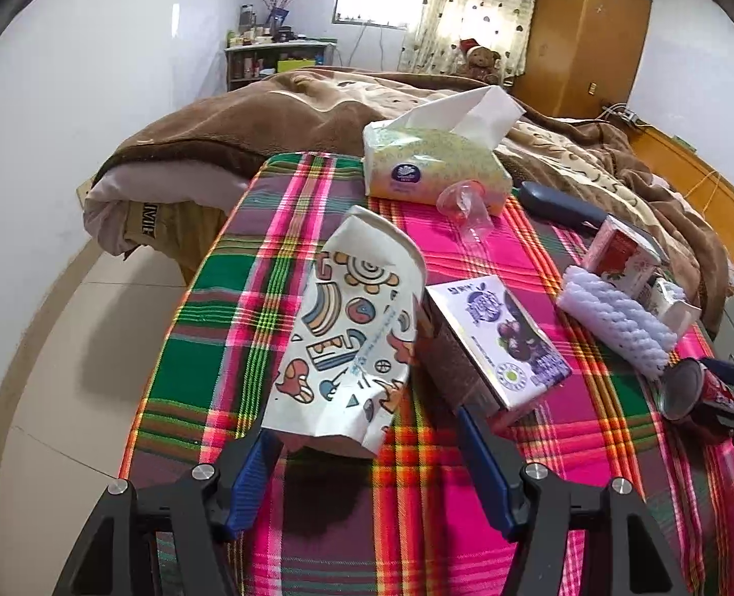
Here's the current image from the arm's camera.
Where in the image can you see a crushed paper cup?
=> column 350, row 336
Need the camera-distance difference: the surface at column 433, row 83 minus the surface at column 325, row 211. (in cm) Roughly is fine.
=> 93 centimeters
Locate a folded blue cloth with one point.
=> no folded blue cloth in this image
